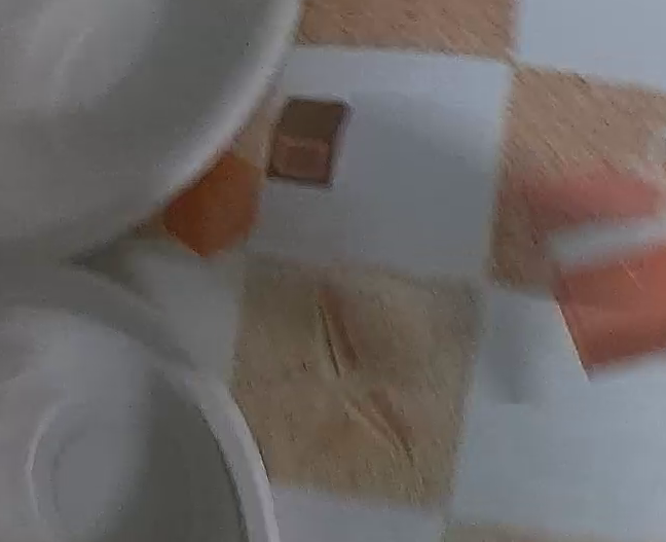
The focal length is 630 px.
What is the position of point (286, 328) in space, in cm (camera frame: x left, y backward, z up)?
(1.4, -18.2, -1.6)

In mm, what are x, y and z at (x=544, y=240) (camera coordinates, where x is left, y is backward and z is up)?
(-59, -171, 10)

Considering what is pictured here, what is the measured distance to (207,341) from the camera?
186mm

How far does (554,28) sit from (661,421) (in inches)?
4.81

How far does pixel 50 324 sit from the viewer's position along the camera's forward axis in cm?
18.5

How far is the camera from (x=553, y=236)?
171mm

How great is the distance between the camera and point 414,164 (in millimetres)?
180

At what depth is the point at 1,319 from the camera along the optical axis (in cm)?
18.4

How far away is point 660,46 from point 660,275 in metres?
0.072

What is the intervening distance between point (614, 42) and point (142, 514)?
20.7 cm

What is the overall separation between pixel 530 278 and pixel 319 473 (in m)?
0.082

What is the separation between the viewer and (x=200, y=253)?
7.51 inches

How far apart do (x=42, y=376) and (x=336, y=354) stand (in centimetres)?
9.9

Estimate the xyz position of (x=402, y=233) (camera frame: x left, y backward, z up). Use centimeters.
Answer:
(-1.9, -17.8, 1.1)

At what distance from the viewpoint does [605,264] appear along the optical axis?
0.167 m

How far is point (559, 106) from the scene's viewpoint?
17.4 cm

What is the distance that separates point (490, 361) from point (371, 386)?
34 millimetres

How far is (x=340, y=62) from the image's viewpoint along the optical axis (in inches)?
7.45
